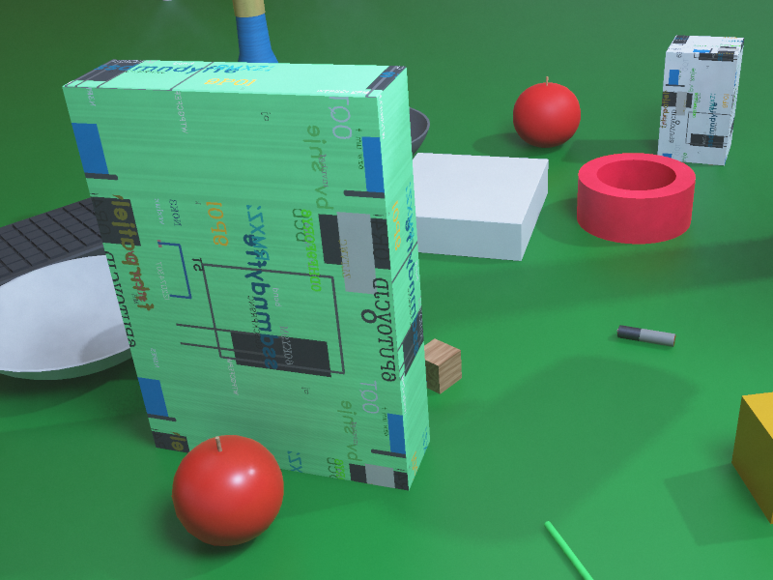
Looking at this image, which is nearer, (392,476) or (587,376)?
(392,476)

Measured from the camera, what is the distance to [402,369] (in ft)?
1.831

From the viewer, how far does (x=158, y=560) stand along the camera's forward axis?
1.851 feet

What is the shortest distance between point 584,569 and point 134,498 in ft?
0.983

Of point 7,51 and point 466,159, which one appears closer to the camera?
point 466,159

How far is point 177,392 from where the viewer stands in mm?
622

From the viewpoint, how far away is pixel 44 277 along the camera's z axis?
32.90 inches

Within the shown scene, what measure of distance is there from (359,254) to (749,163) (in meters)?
0.662

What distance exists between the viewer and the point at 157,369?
617 millimetres

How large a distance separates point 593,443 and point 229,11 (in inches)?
58.04

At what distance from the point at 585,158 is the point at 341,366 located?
597 millimetres

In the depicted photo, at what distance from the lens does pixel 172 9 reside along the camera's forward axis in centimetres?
190.8

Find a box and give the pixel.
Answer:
(700, 99)

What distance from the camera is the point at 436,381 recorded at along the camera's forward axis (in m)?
0.686

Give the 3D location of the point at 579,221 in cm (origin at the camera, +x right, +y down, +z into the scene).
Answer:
(19.4, -6.9, 91.4)

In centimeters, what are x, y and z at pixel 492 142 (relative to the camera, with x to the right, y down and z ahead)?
(13.1, -18.3, 112.5)

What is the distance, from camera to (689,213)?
2.892ft

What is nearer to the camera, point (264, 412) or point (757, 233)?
point (264, 412)
